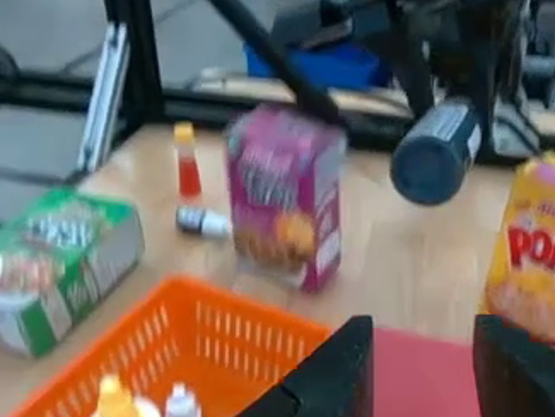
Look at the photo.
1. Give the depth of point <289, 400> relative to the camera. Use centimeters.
6.9 cm
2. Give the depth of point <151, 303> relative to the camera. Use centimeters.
33.6 cm
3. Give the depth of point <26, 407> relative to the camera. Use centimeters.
27.5 cm
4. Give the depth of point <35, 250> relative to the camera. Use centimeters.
39.4 cm
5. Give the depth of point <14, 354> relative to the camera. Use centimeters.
37.8 cm
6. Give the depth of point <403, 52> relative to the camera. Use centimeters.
30.9 cm
